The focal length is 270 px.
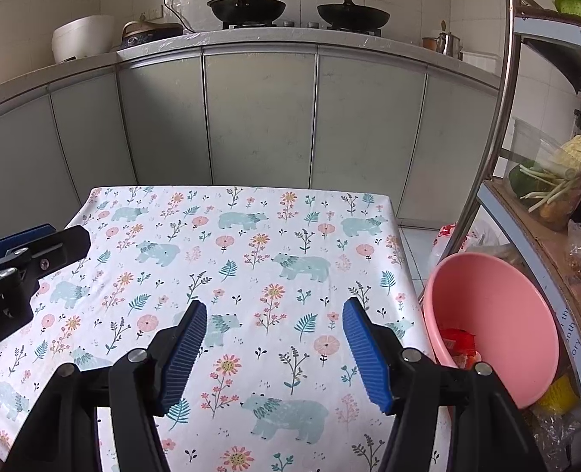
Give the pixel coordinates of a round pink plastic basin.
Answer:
[502,295]

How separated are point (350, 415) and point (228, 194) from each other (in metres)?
0.334

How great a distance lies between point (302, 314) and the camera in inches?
9.85

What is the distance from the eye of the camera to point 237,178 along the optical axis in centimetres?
104.5

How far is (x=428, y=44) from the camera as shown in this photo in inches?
36.75

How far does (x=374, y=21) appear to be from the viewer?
78.0 cm

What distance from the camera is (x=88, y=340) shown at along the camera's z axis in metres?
0.195

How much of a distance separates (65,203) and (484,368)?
38.42 inches

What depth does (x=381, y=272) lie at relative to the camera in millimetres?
294

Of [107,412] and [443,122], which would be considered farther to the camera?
[443,122]

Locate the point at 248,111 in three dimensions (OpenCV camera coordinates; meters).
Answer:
(-0.145, -0.444, 0.868)

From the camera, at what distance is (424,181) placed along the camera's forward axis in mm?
985

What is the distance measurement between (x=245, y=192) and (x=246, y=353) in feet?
0.821

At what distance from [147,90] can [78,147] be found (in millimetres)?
352

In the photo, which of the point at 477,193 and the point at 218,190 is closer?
the point at 218,190

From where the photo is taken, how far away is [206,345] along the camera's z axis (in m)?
0.215

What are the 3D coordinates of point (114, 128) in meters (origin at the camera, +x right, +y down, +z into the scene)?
(-0.696, -0.434, 0.829)

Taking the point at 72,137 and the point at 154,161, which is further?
the point at 154,161
